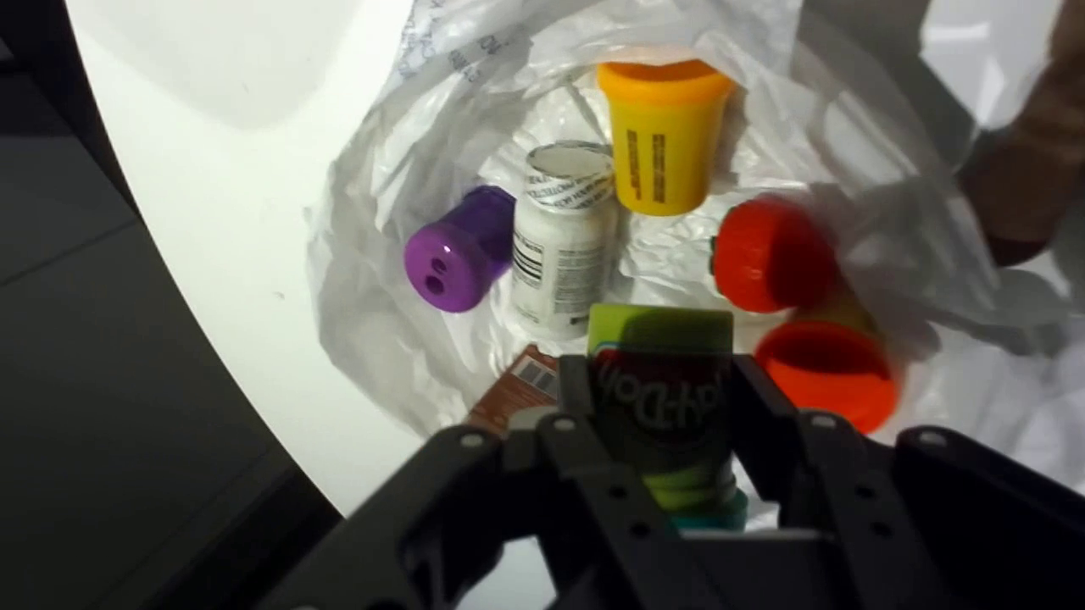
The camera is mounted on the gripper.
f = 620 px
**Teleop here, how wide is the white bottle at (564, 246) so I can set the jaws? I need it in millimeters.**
45 mm.

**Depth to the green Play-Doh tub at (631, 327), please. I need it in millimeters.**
159 mm.

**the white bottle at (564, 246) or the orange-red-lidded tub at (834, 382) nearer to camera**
The orange-red-lidded tub.

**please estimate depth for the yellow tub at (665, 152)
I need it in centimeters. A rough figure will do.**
22 cm.

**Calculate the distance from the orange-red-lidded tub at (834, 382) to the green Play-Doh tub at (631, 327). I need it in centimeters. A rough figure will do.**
11 cm.

